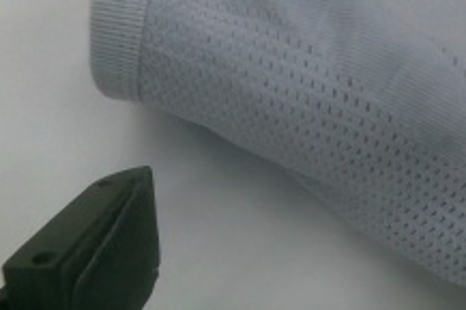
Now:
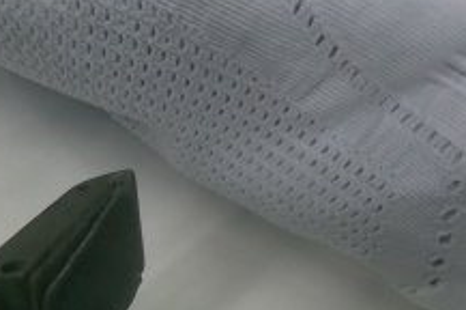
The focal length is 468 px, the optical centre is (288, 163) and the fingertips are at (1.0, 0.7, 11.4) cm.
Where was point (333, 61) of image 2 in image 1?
out of view
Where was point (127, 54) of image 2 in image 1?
[347, 142]
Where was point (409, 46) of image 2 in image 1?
out of view
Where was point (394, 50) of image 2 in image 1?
out of view
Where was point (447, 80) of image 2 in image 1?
out of view
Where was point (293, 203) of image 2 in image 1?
[459, 259]
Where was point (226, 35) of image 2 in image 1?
[432, 133]
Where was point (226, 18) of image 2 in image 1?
[435, 121]
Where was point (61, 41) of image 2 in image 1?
[297, 130]
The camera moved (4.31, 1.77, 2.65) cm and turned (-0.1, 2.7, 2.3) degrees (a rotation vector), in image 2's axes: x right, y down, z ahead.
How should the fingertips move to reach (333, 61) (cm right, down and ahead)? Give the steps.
Match in image 1: out of view, so can't triangulate
Depth by eye ≈ 10.6 cm
Right of the camera = (x − centre x) × depth ÷ focal length = (333 − 288) × 10.6 ÷ 468 = 1.0 cm
Down from the camera = (y − centre y) × depth ÷ focal length = (61 − 163) × 10.6 ÷ 468 = -2.3 cm
Offset = (right, down, depth) − fingertips = (1.0, -2.3, 10.6) − (1.0, 0.7, 11.4) = (0.0, -3.0, -0.8) cm
If I closed now, would that point be between the fingertips? no
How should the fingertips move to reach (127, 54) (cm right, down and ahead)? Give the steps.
Match in image 1: (347, 142)
Lens distortion: small
Corrected for the turn = (347, 142) rotated by (0.1, -2.7, -2.3) degrees = (324, 139)
Parallax in x = 324 − 127 = 197 px
Pixels from centre = 324 − 288 = 36 px
Depth = (focal length × move right − pixels from centre × move ahead) ÷ parallax = (468 × 4.31 − 36 × 2.65) ÷ 197 = (2017.08 − 95.4) ÷ 197 = 1921.68 ÷ 197 = 9.8 cm
Right of the camera = (x − centre x) × depth ÷ focal length = (127 − 288) × 9.8 ÷ 468 = -3.4 cm
Down from the camera = (y − centre y) × depth ÷ focal length = (54 − 163) × 9.8 ÷ 468 = -2.3 cm
Offset = (right, down, depth) − fingertips = (-3.4, -2.3, 9.8) − (1.0, 0.7, 11.4) = (-4.4, -3.0, -1.6) cm
If I closed now, would that point be between the fingertips? no
